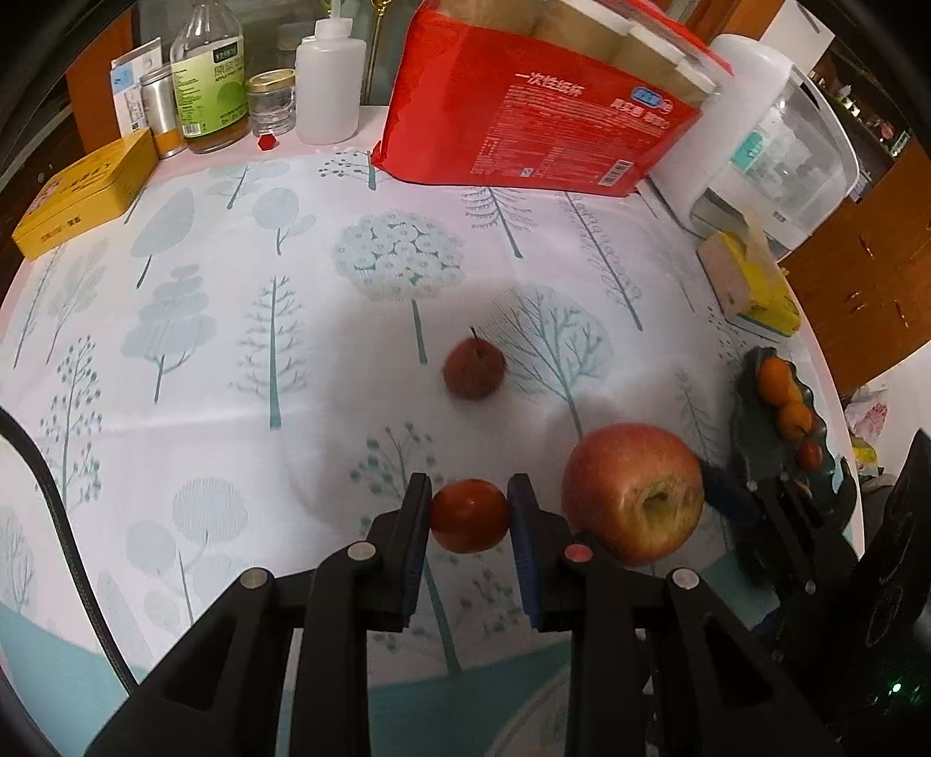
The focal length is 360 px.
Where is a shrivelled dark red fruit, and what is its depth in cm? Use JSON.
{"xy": [473, 369], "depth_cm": 17.1}
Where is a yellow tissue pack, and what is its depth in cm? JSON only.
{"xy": [754, 295], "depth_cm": 25.6}
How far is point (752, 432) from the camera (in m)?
0.24
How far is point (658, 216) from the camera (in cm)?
34.1
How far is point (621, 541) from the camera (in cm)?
11.9
